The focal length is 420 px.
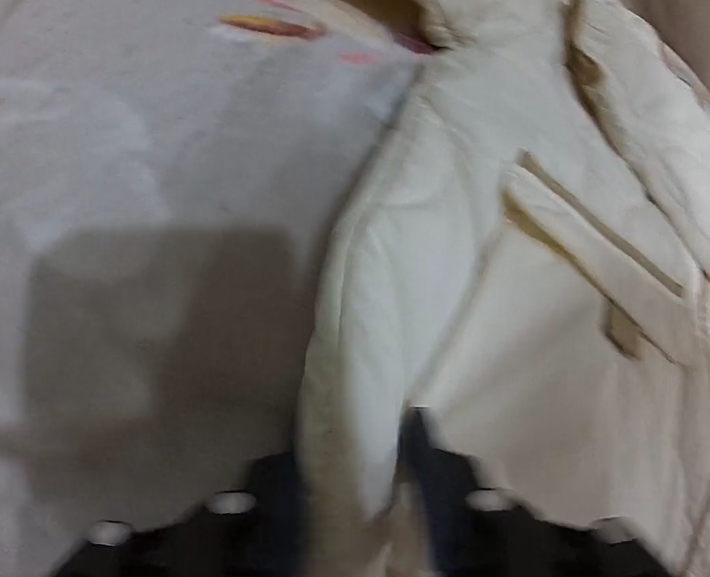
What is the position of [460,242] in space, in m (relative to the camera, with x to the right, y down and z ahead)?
(0.035, -0.015, 0.134)

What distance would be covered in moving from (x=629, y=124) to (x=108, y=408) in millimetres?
327

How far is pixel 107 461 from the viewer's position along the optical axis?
102 millimetres

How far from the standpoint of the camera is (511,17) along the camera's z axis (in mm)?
199

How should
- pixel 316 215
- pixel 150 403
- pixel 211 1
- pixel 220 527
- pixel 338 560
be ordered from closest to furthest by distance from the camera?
pixel 220 527 < pixel 338 560 < pixel 150 403 < pixel 316 215 < pixel 211 1

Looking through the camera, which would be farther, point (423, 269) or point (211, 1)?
point (211, 1)

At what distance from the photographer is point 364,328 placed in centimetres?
10.4

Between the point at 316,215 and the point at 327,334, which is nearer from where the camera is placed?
the point at 327,334

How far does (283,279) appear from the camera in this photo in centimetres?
14.5

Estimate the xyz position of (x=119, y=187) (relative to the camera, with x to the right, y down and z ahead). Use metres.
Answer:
(-0.087, -0.039, 0.134)

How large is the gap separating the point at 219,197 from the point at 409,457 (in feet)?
0.364

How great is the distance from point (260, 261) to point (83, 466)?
9.2cm

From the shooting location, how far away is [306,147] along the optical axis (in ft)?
0.554

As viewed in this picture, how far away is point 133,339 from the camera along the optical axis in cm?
11.9

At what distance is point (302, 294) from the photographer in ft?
0.477

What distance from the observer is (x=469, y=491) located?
3.05 inches

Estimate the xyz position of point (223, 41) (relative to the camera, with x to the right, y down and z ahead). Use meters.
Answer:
(-0.066, -0.125, 0.176)

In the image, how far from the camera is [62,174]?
0.126 metres

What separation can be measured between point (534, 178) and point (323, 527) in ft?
0.519

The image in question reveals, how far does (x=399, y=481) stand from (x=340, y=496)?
17mm

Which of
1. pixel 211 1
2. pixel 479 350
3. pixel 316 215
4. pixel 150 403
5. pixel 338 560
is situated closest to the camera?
pixel 338 560

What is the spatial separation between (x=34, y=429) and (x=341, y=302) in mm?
103

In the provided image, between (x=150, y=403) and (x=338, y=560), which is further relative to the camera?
(x=150, y=403)
